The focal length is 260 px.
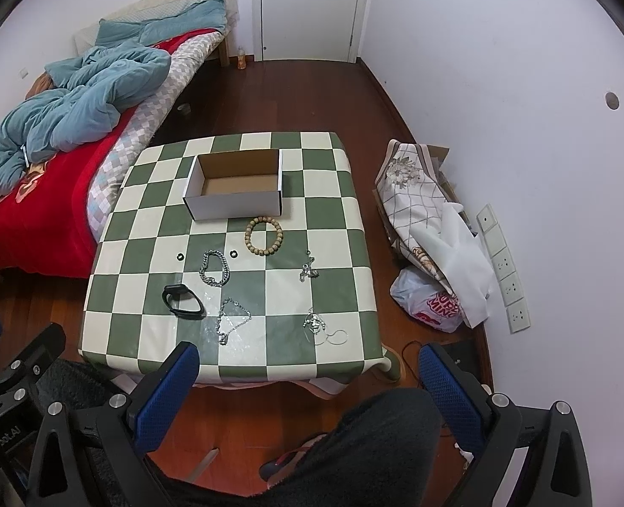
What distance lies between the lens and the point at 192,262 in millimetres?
444

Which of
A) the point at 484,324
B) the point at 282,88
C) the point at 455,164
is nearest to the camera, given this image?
the point at 484,324

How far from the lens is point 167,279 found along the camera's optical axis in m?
0.424

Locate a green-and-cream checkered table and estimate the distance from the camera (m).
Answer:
[336,244], 0.483 m

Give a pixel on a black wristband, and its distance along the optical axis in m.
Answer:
[182, 301], 0.407 m

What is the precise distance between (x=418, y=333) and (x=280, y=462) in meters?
0.639

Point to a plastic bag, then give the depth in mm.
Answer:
(432, 303), 754 mm

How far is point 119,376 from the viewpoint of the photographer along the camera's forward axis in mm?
376

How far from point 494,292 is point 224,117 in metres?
1.668

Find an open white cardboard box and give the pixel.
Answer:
(234, 204)

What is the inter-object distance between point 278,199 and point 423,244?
510 millimetres

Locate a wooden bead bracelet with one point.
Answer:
[263,236]

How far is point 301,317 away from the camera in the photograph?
412 mm

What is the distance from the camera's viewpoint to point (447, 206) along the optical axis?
2.578ft

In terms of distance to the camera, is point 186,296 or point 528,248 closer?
point 186,296

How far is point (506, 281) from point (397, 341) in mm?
436

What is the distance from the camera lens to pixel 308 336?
15.66 inches

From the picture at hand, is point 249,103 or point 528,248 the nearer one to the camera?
point 528,248

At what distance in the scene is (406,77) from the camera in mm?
1229

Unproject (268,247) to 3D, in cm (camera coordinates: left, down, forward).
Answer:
(7.9, -1.1, 47.0)

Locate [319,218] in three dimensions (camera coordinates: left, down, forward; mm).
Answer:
(-15, -68, 509)

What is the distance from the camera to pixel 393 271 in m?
0.976

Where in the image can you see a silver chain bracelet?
(214, 268)
